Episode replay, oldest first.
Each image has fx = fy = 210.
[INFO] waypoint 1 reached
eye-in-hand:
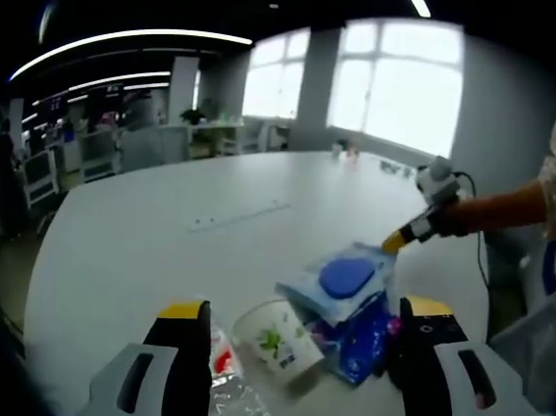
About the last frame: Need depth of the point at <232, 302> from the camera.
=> 10.7 inches
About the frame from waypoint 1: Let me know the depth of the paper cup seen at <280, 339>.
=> 6.6 inches
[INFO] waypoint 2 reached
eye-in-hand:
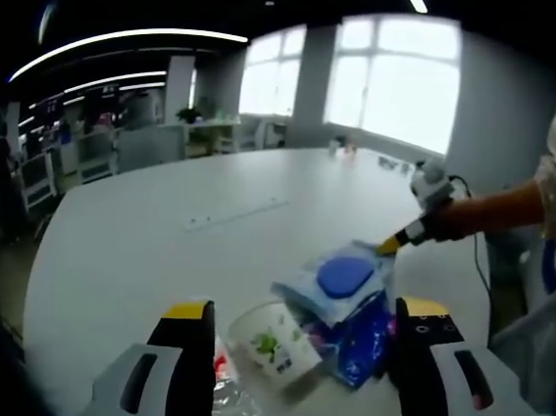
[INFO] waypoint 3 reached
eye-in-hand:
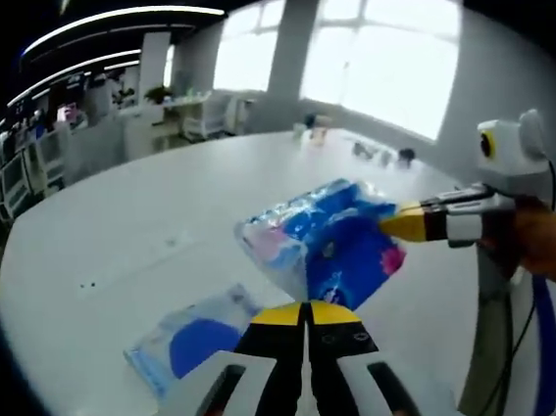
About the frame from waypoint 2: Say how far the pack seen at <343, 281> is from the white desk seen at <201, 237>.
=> 11.0 inches
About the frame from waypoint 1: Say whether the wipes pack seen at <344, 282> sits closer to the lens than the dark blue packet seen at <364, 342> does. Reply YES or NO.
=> NO
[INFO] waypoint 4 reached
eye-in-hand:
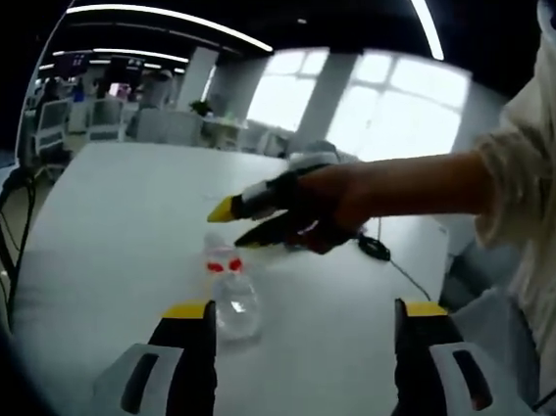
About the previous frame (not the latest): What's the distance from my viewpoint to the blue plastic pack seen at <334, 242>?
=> 6.1 inches
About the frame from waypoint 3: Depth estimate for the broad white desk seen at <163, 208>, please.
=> 18.8 inches
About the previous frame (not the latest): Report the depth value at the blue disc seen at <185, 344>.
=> 8.4 inches
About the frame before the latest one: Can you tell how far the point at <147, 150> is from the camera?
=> 95.2 inches
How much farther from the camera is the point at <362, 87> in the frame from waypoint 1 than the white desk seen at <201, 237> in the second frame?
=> 72.0 inches
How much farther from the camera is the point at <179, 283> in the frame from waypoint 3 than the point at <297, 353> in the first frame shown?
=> 6.0 inches
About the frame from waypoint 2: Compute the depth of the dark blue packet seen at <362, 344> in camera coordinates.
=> 7.7 inches
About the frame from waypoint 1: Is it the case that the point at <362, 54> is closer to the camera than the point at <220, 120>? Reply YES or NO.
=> YES
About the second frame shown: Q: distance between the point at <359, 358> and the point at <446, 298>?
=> 9.0 inches
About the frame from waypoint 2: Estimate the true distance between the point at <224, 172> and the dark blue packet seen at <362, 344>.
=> 28.5 inches
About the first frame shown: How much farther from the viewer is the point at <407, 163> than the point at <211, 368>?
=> 75.5 inches
